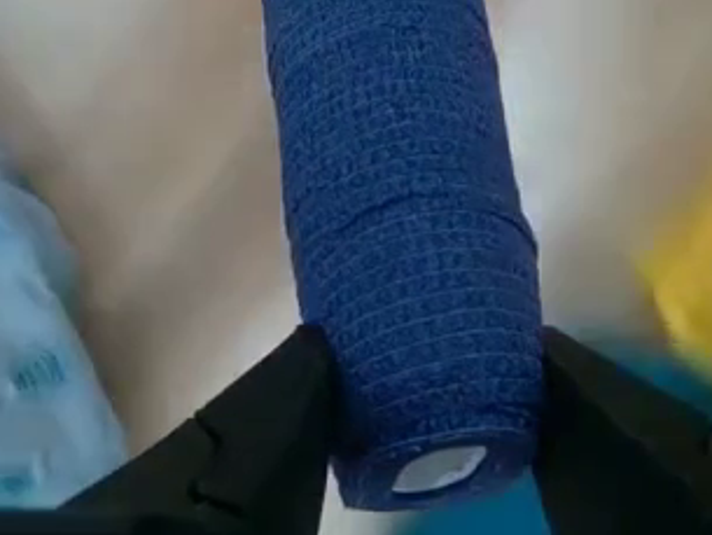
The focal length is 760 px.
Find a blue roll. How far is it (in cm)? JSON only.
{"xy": [409, 232], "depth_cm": 10.4}
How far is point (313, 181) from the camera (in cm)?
11.4
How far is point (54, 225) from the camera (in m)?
0.22
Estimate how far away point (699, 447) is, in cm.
6.8
